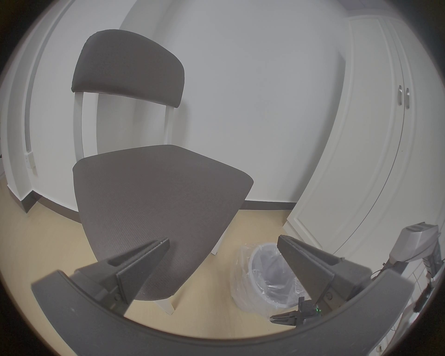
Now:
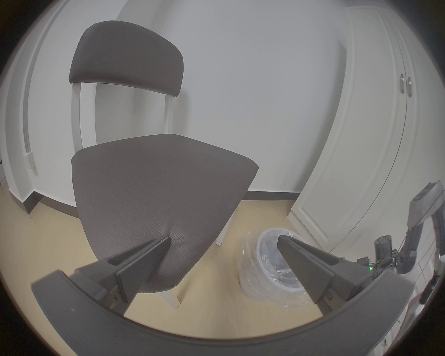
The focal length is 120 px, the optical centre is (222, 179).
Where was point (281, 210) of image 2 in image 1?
[277, 220]
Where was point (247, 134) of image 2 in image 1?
[244, 145]
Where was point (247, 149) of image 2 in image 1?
[245, 160]
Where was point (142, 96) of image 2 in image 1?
[143, 106]
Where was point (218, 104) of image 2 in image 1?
[217, 116]
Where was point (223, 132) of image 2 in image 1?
[221, 144]
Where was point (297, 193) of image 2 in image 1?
[294, 203]
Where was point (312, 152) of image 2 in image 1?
[309, 163]
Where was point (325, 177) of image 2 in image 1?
[320, 188]
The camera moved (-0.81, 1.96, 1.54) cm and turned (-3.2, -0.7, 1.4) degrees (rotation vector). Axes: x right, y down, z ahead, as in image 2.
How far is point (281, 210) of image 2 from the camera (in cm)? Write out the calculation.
Same point in image 1: (277, 220)
Lens distortion: too large to triangulate
Depth by eye ~ 90.4 cm
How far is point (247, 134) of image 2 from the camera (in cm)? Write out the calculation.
Same point in image 1: (244, 145)
Lens distortion: small
Without the rotation = (244, 145) rotated by (3.2, 0.7, -1.4) degrees = (245, 137)
Shift in y = 137 - 134 = 3 px, too small to triangulate
Depth by eye ~ 66.2 cm
